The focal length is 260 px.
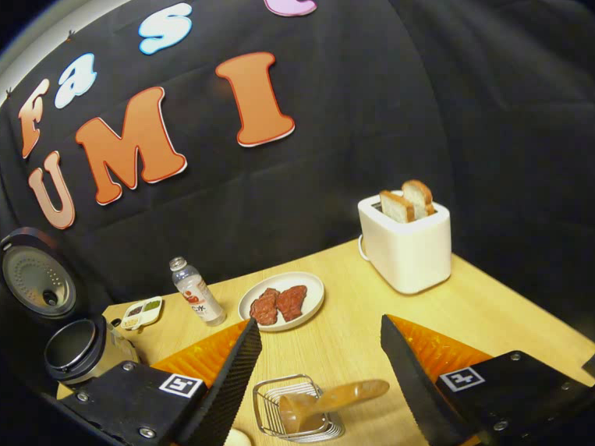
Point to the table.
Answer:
[476, 307]

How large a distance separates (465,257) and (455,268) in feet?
1.421

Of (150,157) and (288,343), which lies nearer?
(288,343)

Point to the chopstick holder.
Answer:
(275, 401)

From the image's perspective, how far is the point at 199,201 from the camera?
0.676m

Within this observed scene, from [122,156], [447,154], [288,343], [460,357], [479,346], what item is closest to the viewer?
[460,357]

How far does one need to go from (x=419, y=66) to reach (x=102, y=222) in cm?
121.3

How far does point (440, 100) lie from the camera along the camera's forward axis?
596 millimetres

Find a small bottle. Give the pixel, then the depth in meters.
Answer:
(195,301), 0.490 meters

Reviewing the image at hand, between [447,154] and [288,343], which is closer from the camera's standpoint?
[288,343]

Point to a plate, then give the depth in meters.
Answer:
[312, 301], 0.503 meters

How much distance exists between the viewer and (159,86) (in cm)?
52.9

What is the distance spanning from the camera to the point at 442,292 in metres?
0.382

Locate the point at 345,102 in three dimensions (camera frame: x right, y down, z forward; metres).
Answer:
(0.132, -0.386, 0.618)

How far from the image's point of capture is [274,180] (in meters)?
0.681

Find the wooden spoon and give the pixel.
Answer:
[332, 399]

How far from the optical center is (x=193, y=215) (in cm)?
68.9

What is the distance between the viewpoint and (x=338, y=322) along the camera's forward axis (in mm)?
421

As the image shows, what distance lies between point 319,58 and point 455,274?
0.711 metres

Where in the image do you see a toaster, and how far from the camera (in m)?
(406,245), 0.374 m

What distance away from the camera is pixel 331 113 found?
627 millimetres

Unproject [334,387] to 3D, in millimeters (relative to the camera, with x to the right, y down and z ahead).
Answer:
(47, 267, 279)

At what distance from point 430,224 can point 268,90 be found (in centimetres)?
55.4
